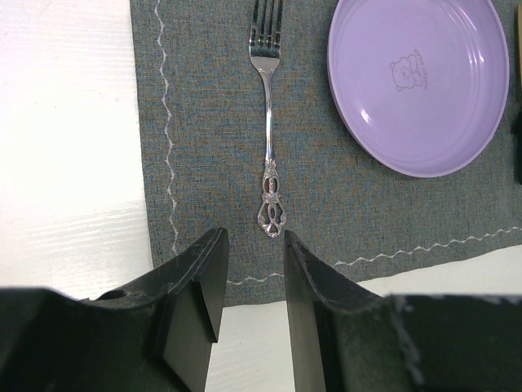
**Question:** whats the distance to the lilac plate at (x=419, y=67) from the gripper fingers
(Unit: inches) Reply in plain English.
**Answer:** Distance from the claw tips to the lilac plate at (x=419, y=67) is estimated at 10.4 inches.

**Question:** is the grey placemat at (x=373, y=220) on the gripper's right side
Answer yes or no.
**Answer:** Yes

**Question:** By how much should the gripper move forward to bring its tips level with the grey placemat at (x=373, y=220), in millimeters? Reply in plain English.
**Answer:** The approach-axis offset between the TCP and the grey placemat at (x=373, y=220) is 94 millimeters.

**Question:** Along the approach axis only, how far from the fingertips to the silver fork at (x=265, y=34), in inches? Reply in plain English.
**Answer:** The axial distance from the jaws to the silver fork at (x=265, y=34) is 7.4 inches.

